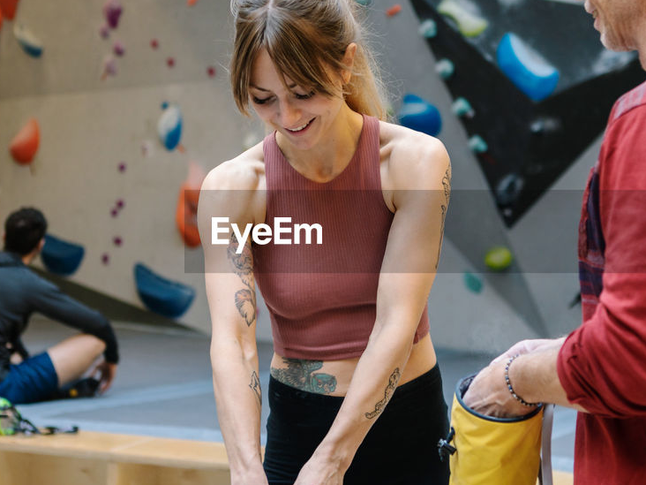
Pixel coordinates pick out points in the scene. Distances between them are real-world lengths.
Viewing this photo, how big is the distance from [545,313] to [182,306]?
2.33 meters

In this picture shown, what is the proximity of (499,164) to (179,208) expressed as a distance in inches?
83.6

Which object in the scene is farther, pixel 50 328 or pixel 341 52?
pixel 50 328

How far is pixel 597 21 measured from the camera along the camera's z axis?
101 cm

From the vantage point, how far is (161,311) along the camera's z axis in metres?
6.27

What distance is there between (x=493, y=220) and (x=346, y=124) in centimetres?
376

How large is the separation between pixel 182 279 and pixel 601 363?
17.7 ft

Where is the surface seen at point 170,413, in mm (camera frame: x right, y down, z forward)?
(-582, 652, 3743)

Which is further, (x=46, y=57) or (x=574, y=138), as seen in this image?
(x=46, y=57)

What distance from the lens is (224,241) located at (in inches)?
59.0

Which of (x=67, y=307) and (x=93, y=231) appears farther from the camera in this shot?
(x=93, y=231)

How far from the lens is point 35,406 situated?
151 inches

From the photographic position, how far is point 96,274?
6582 mm

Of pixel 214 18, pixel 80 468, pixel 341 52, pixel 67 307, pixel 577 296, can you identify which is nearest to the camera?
pixel 341 52

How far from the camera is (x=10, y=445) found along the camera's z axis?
3.13 m

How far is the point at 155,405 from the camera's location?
12.8ft

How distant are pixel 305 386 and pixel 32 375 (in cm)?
262

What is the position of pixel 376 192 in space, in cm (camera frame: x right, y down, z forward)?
(8, -8, 147)

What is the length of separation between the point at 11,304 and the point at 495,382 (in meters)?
3.09

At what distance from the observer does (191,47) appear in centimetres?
598

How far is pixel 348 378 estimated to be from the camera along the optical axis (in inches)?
58.7

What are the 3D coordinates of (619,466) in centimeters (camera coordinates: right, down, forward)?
(29, 22, 96)

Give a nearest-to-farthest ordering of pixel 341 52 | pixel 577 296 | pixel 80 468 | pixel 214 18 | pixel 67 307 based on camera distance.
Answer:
pixel 341 52, pixel 80 468, pixel 67 307, pixel 577 296, pixel 214 18
